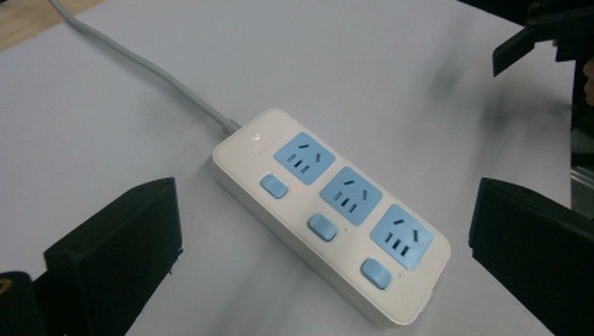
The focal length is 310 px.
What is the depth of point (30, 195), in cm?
20.5
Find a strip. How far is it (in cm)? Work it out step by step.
Position in the image: (336, 210)
Endpoints: (234, 133), (431, 297)
Size in the image = √((431 − 234)² + (297 − 133)²) = 256 px
Physical size ≈ 16.7 cm
Distance from the camera = focal length × physical size / size in the image = 310 × 16.7 / 256 = 20.2 cm
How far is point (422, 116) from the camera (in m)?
0.30
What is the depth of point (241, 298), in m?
0.19
